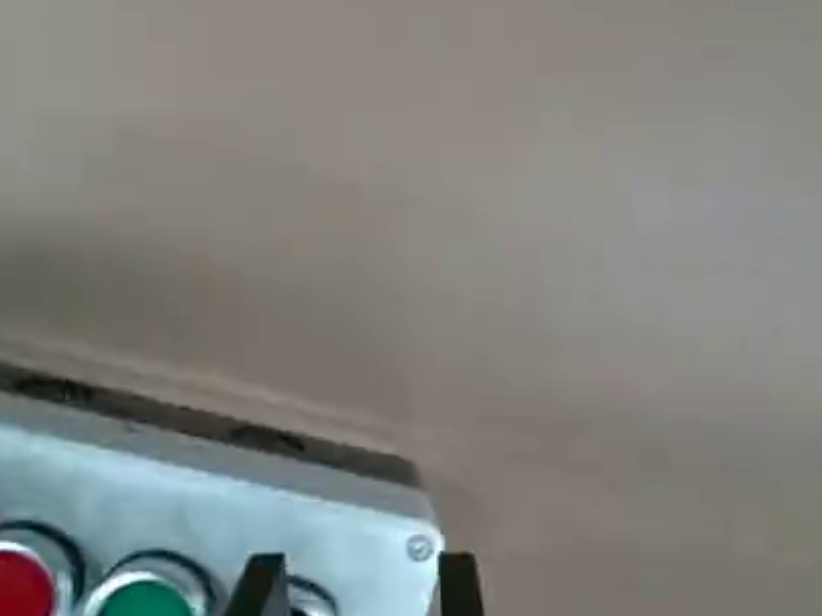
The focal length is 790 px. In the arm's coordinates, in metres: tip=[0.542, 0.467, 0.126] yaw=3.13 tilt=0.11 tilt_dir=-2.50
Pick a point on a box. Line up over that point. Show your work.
Box: at (227, 533)
Spot straight below the gripper: (362, 516)
Gap right in the image: about -0.034 m
Gap up in the image: about -0.002 m
Image right, in the arm's axes = (cos(yaw), sin(yaw)) = (cos(3.13), sin(3.13)) = (-1.000, 0.012)
Image up, in the arm's axes = (-sin(yaw), cos(yaw)) = (-0.012, -1.000)
Move = gap right * image right + gap up * image up = -0.034 * (-1.000, 0.012) + (-0.002) * (-0.012, -1.000) = (0.034, 0.002) m
Target = tip + move = (0.542, 0.467) + (0.034, 0.002) = (0.576, 0.469) m
Distance to move = sqrt(0.034^2 + 0.002^2) = 0.034 m
Already lined up (within 0.02 m)? 0.034 >= 0.02, so no
